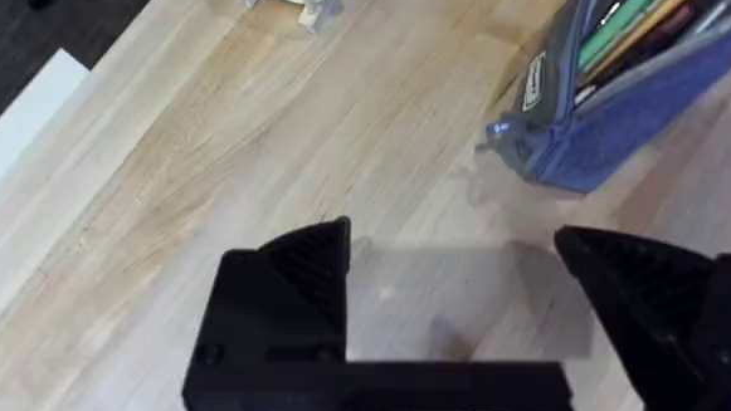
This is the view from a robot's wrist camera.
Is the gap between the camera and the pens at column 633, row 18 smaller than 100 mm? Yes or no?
No.

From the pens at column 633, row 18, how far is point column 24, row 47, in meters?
1.859 m.

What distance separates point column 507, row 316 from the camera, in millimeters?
323 mm.

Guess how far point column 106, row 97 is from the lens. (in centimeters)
40.5 cm.

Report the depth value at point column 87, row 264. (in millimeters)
370 mm.

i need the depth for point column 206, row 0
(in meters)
0.416 m.

